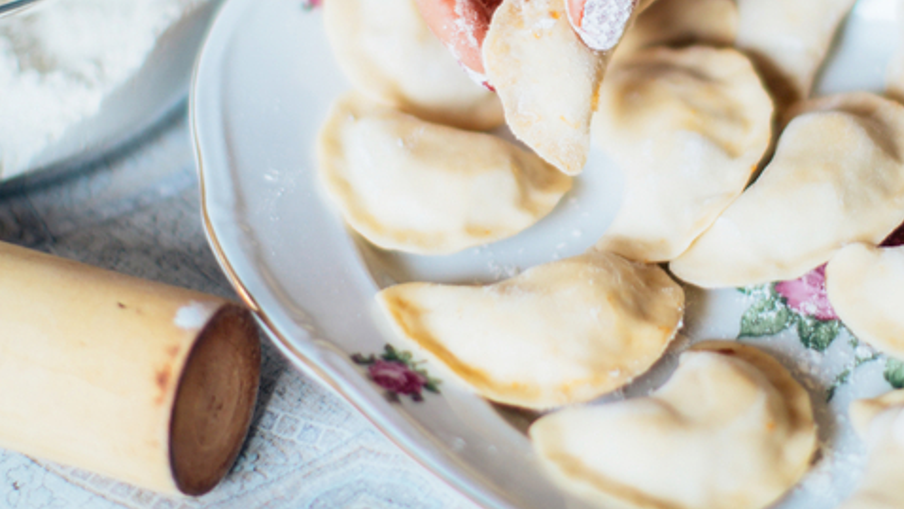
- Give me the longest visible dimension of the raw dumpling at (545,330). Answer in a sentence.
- The estimated length of the raw dumpling at (545,330) is 8.0 cm.
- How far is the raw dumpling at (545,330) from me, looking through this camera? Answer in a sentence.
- The picture puts the raw dumpling at (545,330) at a depth of 42.7 cm.
